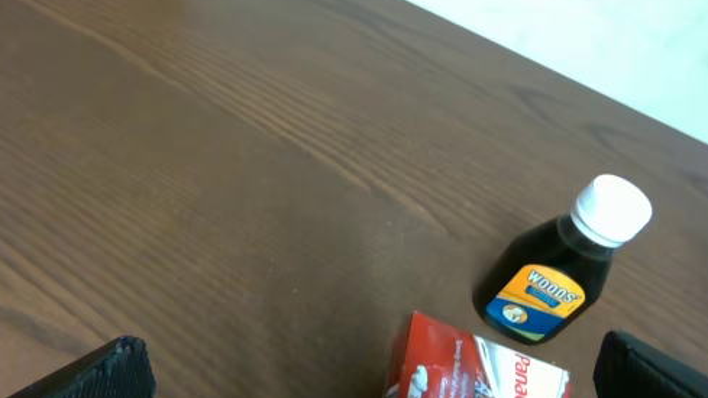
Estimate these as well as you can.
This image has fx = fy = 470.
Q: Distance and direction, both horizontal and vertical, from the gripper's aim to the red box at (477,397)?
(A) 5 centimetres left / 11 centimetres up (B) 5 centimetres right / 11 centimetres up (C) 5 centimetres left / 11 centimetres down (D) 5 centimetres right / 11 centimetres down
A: (D)
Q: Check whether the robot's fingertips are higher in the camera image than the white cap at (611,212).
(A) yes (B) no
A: (B)
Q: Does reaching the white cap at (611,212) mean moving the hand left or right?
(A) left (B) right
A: (B)
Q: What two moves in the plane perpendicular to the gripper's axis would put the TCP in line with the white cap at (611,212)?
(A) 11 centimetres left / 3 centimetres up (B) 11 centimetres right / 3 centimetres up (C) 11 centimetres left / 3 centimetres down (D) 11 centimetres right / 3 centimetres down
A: (D)
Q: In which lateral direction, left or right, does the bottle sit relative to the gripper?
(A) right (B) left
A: (A)
